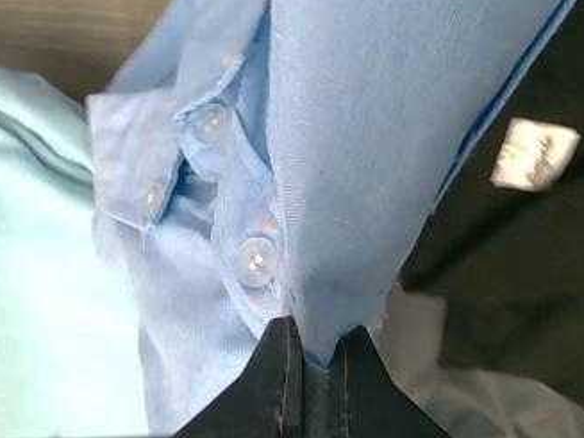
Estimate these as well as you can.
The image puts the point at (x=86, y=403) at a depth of 17.3 inches.
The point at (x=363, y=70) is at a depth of 5.1 inches.
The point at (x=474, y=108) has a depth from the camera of 5.2 inches.
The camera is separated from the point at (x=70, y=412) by 17.7 inches.
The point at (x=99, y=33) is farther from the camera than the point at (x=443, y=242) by 3.0 inches.
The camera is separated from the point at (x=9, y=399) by 18.2 inches.
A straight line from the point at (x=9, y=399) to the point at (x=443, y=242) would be 12.3 inches long.
